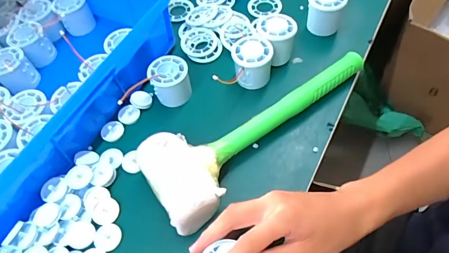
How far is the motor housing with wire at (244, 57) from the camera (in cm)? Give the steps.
Opposite edges: (212, 75), (270, 75)
True span ≈ 8.5 cm
Apparent span = 270 - 212 = 58 px
Focal length ≈ 340 px
Depth = focal length * true span / apparent span = 340 * 8.5 / 58 = 49.8 cm
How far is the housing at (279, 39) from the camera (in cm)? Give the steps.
Opposite edges: (276, 13), (276, 66)
True span ≈ 8.0 cm
Apparent span = 66 - 13 = 53 px
Depth = focal length * true span / apparent span = 340 * 8.0 / 53 = 51.3 cm
